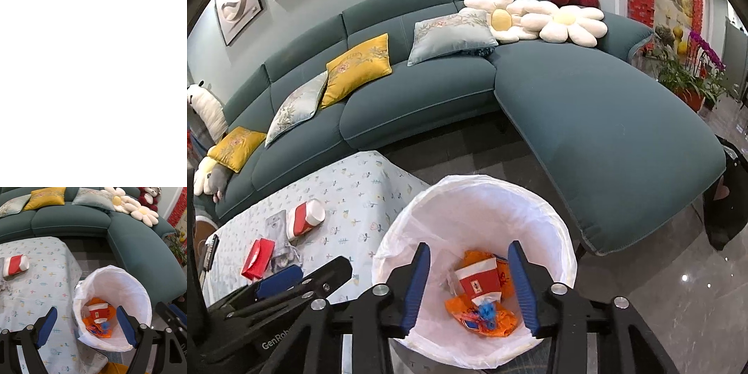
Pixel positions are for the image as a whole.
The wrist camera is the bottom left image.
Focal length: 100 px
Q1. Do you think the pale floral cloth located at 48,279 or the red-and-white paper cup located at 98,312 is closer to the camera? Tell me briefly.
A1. Should be the pale floral cloth.

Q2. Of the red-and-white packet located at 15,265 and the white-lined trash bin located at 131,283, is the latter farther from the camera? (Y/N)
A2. Y

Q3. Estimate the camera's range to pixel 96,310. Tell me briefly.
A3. Maybe 41.3 cm.

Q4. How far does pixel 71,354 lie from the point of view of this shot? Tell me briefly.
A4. Estimated at 17.8 cm.

